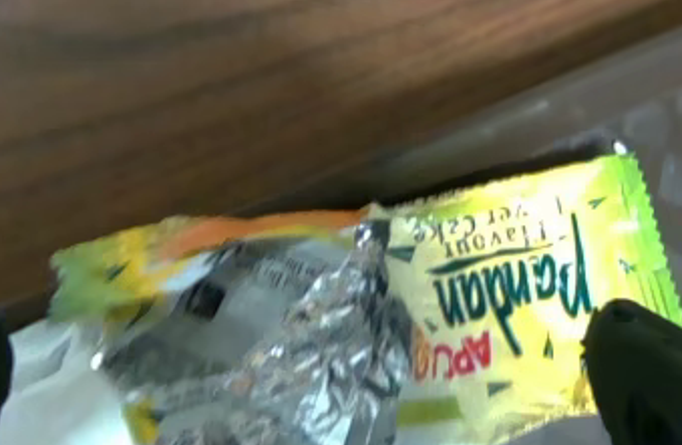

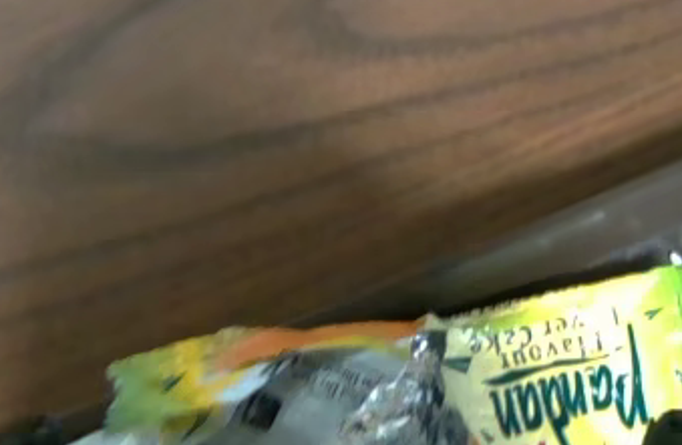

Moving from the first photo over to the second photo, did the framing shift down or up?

up

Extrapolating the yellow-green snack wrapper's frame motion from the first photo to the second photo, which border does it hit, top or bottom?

bottom

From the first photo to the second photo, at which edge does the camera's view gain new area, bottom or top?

top

